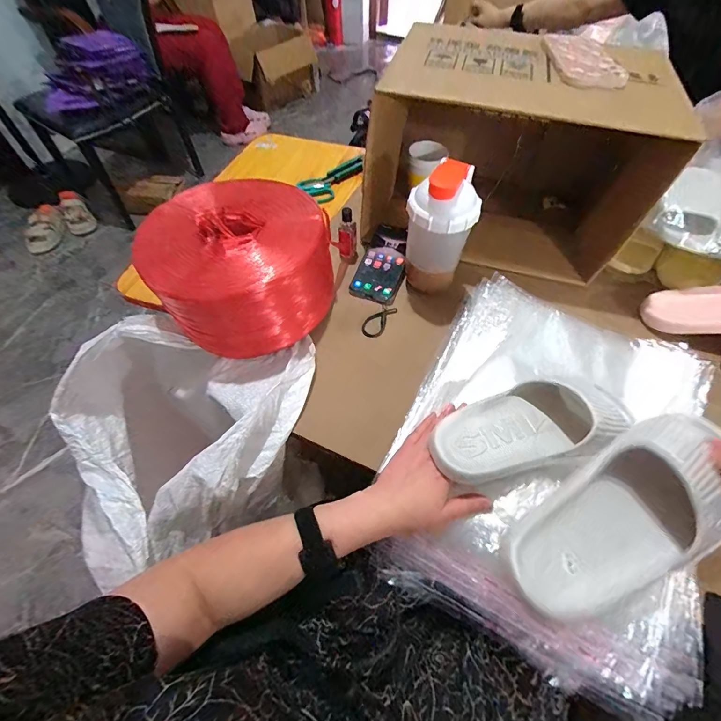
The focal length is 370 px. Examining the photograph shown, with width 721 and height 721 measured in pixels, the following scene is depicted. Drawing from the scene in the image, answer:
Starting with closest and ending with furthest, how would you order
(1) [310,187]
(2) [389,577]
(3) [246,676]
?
(3) [246,676]
(2) [389,577]
(1) [310,187]

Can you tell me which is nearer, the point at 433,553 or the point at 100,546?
the point at 433,553

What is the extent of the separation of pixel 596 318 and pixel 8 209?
7.807 ft

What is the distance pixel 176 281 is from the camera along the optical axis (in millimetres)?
492

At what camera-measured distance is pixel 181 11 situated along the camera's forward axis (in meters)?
1.915

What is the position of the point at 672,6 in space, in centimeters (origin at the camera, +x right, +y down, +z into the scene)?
(77.3, -87.7, 90.5)

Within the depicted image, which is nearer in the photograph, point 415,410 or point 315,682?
point 315,682

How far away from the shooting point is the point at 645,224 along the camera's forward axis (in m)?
0.553

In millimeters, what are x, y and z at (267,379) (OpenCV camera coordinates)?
(-131, 27, 516)

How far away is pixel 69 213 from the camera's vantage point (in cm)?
154.7

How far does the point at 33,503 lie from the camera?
1.131 metres

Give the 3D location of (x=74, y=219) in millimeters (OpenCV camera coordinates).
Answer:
(-1253, -617, 1602)

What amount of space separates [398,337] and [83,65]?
159.1 centimetres

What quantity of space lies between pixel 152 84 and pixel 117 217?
614mm

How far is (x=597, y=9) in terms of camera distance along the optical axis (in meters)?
1.054

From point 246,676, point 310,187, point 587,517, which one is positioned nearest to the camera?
point 246,676

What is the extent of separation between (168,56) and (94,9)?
0.356 metres

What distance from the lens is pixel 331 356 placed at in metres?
0.541

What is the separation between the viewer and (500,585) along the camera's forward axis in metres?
0.393

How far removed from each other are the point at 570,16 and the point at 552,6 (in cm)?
6.1

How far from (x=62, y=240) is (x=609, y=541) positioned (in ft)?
6.804

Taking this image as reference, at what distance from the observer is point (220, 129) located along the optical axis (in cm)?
215.4

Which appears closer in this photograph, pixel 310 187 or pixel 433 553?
pixel 433 553
